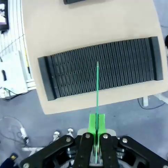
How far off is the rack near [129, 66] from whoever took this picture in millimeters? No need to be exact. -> 468
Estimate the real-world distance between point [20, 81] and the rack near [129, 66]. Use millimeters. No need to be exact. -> 590
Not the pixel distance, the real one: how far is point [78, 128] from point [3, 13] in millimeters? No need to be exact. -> 1495
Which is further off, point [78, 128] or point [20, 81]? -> point [78, 128]
